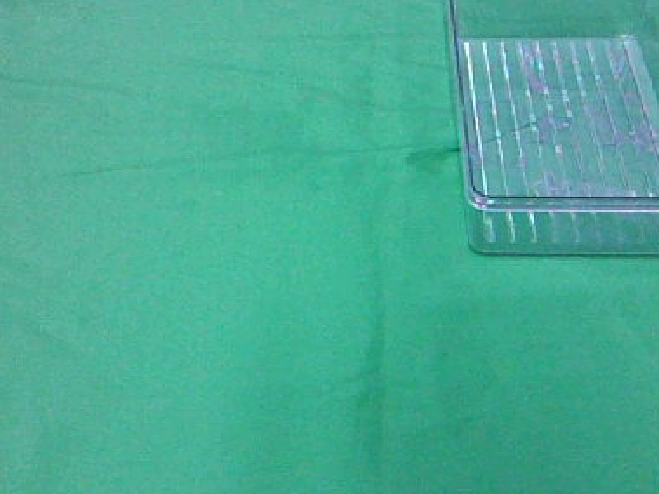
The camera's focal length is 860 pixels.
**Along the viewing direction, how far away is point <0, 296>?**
43.0 cm

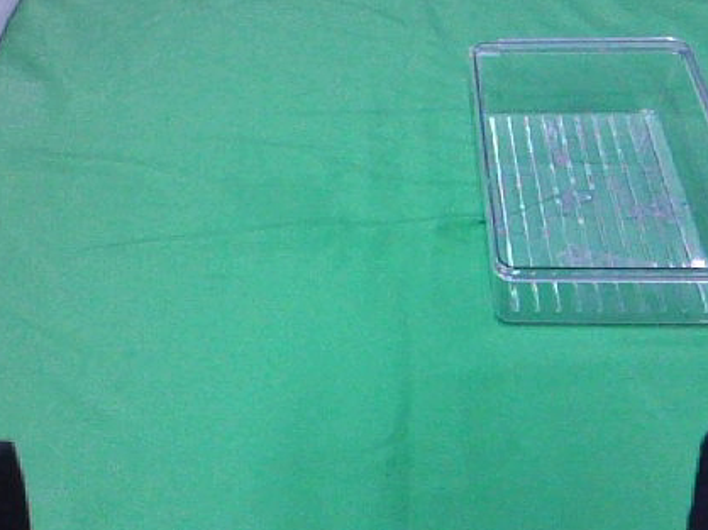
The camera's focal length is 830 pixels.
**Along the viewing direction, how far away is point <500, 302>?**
44.8 cm

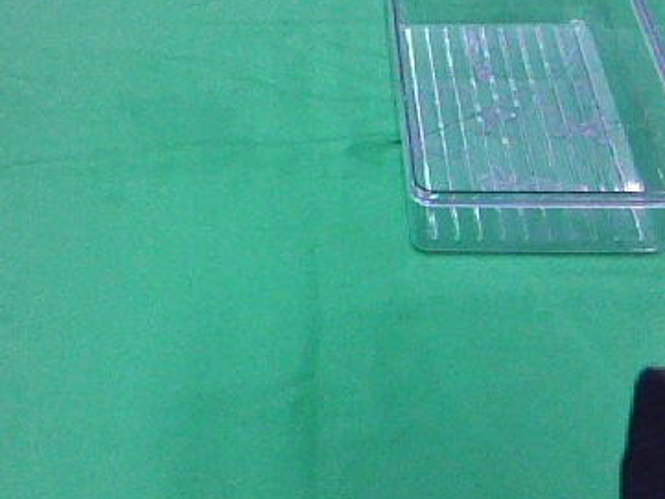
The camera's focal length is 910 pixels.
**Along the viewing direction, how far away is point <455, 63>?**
53.0 cm

